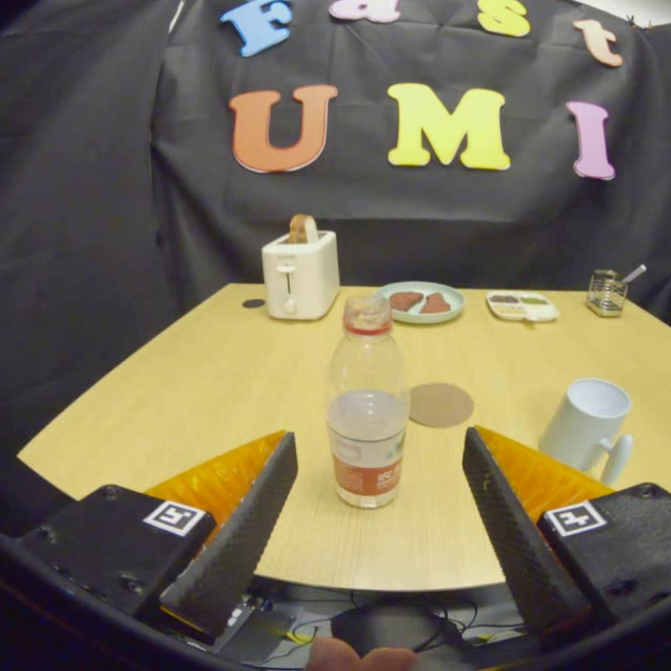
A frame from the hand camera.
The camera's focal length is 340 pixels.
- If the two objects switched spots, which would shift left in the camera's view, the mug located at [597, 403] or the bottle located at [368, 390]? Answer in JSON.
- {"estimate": "the mug"}
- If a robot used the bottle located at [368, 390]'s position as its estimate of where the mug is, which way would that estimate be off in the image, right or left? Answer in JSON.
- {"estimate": "left"}
